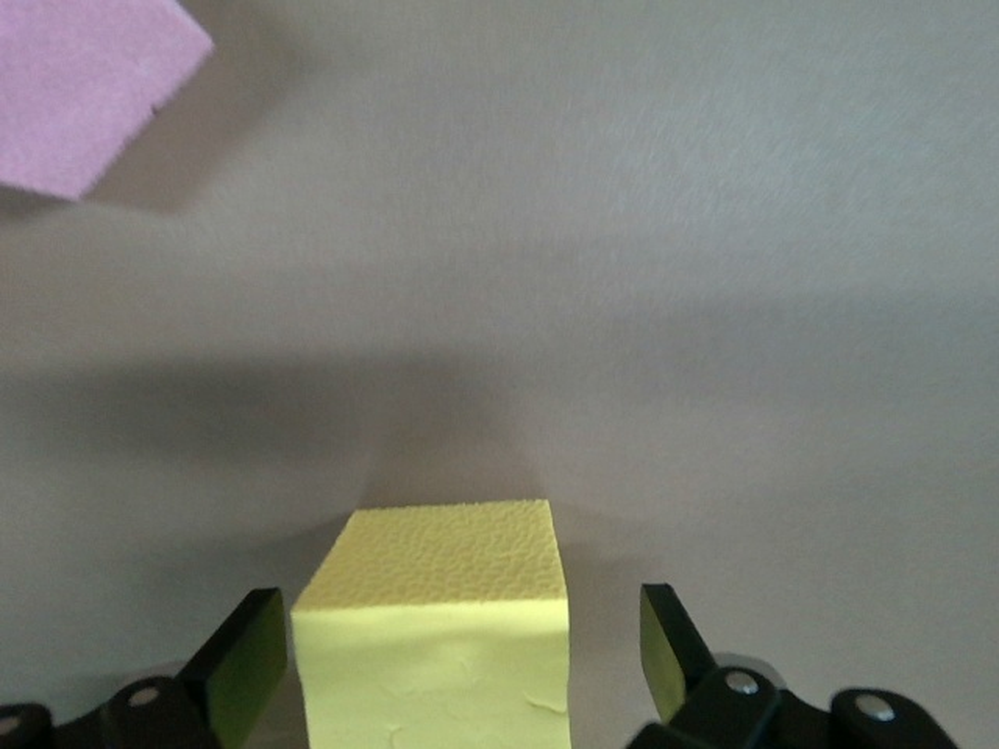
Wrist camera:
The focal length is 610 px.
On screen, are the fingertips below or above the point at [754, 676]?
above

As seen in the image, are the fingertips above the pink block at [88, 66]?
no

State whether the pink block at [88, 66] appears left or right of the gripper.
left

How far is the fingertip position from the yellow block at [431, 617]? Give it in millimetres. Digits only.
40

